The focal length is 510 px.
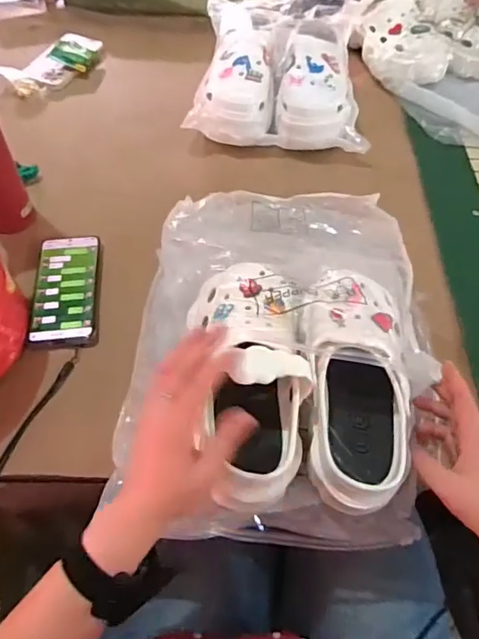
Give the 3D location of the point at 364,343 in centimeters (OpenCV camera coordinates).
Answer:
(12.1, 2.3, 48.6)

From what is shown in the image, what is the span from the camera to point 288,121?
31.04 inches

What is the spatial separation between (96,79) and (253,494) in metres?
0.797

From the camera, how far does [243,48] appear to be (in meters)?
0.828

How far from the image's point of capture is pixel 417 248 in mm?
728

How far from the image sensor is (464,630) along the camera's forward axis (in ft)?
1.534

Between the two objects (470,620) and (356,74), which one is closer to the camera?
(470,620)

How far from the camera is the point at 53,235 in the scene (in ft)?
2.360

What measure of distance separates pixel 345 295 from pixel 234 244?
18.9cm

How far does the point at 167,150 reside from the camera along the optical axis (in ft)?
2.702

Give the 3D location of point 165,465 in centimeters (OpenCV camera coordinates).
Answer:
(-5.6, 11.3, 40.0)

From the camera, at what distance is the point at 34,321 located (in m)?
0.627

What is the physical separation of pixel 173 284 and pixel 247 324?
15.6 cm

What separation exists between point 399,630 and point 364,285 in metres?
0.377

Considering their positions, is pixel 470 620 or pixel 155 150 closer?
pixel 470 620

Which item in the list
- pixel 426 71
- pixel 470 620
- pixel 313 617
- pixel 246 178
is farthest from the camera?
pixel 426 71

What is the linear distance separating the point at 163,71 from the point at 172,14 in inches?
10.05

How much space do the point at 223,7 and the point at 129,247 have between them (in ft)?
1.744

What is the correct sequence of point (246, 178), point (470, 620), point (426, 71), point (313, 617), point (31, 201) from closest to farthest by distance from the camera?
point (470, 620)
point (313, 617)
point (31, 201)
point (246, 178)
point (426, 71)

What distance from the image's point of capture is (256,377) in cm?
47.1

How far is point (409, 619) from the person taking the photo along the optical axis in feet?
1.792

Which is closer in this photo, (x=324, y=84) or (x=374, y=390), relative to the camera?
(x=374, y=390)

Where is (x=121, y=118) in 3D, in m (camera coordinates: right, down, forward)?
(-0.193, -0.332, 0.861)
